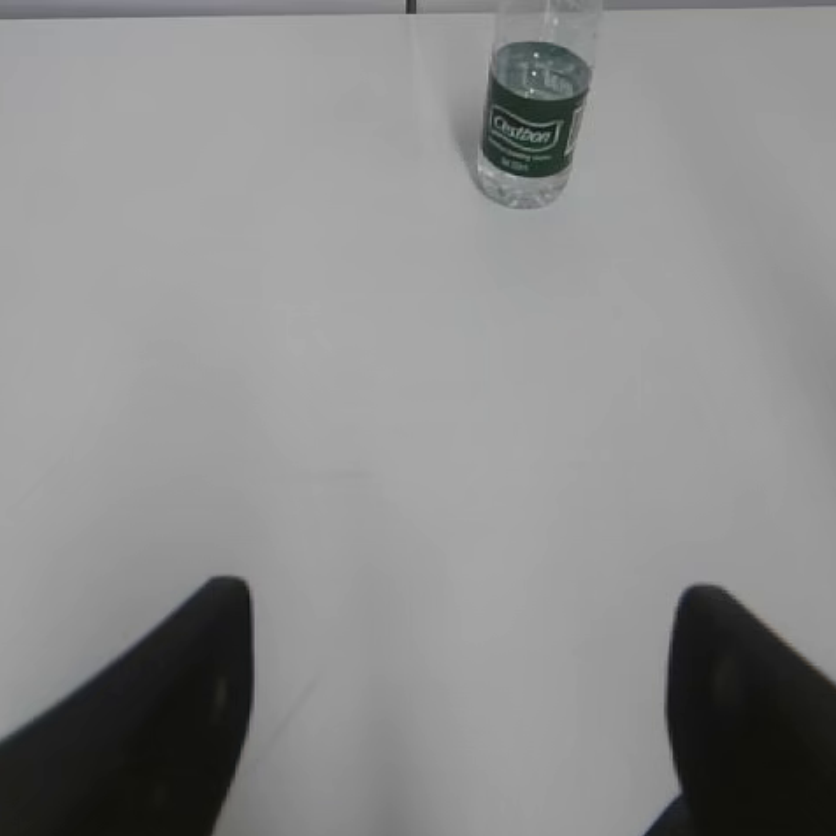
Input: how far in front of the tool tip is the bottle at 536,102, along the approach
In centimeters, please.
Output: 39.4 cm
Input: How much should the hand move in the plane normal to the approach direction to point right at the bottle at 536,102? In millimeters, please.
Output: right 39 mm, up 51 mm
